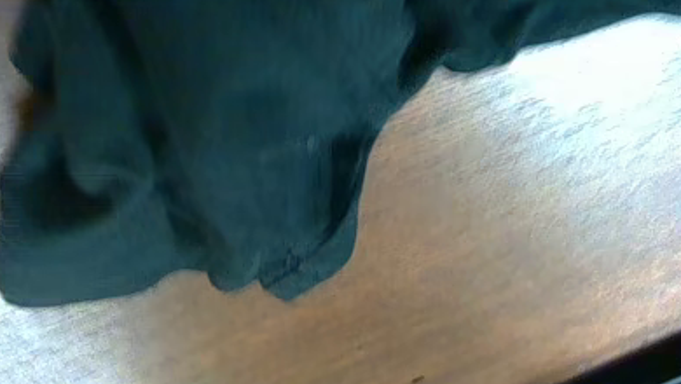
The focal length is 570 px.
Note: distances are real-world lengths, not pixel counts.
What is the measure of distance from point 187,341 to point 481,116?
0.118 meters

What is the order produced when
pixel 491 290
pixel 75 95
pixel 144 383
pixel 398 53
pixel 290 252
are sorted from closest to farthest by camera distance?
pixel 75 95 < pixel 398 53 < pixel 290 252 < pixel 144 383 < pixel 491 290

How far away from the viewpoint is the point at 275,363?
210mm

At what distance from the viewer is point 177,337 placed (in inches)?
7.25

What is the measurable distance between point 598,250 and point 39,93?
0.202 meters

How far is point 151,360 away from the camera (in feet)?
0.617

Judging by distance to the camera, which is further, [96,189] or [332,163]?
[332,163]

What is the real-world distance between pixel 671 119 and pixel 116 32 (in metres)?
0.171

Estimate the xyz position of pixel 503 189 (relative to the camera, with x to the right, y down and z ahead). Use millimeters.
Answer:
(53, -1, 185)

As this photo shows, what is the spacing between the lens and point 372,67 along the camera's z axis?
138 millimetres

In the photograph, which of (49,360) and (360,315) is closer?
(49,360)

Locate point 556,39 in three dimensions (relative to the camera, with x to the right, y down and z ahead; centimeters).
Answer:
(5.7, -4.0, 15.1)

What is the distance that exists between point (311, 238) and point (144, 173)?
0.171 feet

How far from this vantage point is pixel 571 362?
288 mm

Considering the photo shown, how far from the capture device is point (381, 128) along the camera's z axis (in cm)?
15.3

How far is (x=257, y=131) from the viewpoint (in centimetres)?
13.4

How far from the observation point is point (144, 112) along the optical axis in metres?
0.127

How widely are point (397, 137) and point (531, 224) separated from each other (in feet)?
0.241

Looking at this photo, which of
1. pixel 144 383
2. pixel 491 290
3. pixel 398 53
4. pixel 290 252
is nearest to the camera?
pixel 398 53

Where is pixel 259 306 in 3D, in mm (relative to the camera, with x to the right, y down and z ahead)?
(-27, 38, 186)

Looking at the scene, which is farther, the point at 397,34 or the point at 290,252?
the point at 290,252

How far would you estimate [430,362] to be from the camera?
0.799ft

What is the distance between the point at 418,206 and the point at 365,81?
53mm
